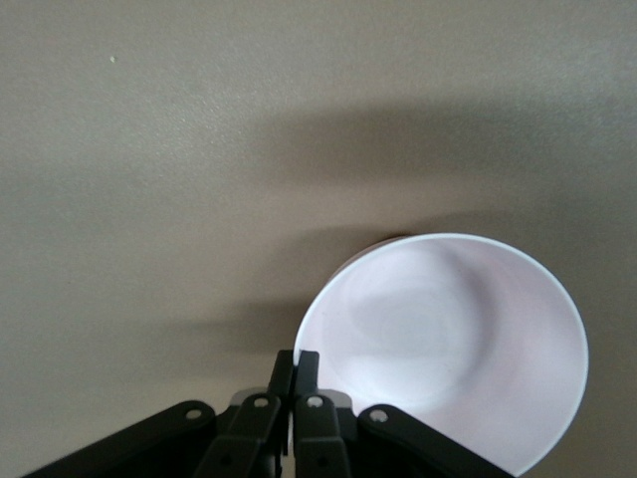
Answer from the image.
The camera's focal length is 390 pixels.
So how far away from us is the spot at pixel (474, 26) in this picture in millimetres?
about 154 millimeters
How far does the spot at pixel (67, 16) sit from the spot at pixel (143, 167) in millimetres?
about 65 millimeters
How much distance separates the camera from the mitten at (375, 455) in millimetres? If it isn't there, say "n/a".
n/a
